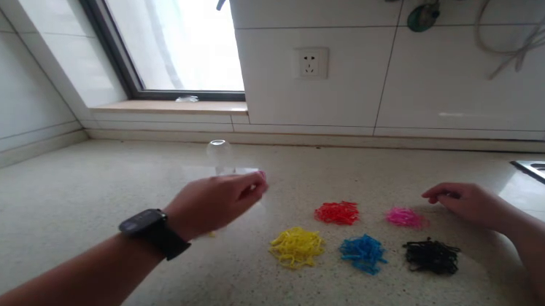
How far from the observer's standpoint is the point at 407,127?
1.935ft

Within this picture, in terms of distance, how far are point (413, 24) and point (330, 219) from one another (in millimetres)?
544

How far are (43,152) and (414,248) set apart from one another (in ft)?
3.23

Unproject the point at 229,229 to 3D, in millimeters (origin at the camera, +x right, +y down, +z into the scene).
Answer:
(-66, 162, 365)

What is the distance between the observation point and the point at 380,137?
624 millimetres

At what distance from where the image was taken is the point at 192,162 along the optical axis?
0.62m

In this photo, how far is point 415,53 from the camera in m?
0.49

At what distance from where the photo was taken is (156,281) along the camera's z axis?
0.29 metres

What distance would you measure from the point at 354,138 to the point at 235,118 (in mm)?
359

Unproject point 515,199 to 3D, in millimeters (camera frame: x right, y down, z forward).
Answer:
(467, 118, 372)

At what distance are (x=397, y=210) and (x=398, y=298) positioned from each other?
17.0cm

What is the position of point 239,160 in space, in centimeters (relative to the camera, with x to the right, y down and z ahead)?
(-8.1, 2.8, 60.5)

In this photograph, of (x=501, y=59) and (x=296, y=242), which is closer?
(x=296, y=242)

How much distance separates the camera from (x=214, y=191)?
0.923 ft

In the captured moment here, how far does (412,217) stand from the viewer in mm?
334

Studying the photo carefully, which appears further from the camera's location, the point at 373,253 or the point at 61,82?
the point at 61,82

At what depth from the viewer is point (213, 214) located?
275 mm

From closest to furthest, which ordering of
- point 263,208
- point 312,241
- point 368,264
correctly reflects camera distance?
point 368,264
point 312,241
point 263,208

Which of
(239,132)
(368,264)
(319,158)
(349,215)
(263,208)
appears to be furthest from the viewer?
(239,132)

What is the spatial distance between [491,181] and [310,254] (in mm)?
459

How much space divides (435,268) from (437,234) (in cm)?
7.5

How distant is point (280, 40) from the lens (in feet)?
1.79
